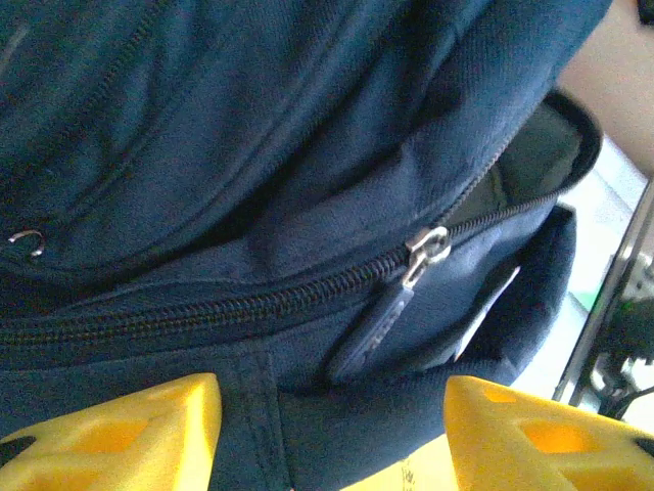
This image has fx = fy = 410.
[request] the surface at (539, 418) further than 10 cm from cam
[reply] no
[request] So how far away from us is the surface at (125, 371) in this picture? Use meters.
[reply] About 0.09 m from the camera.
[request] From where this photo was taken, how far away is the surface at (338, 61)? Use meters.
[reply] 0.10 m from the camera.
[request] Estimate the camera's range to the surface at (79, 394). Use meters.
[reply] About 0.09 m.
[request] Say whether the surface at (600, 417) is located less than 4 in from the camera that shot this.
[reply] yes
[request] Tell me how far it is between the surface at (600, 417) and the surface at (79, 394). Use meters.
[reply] Estimated: 0.11 m.
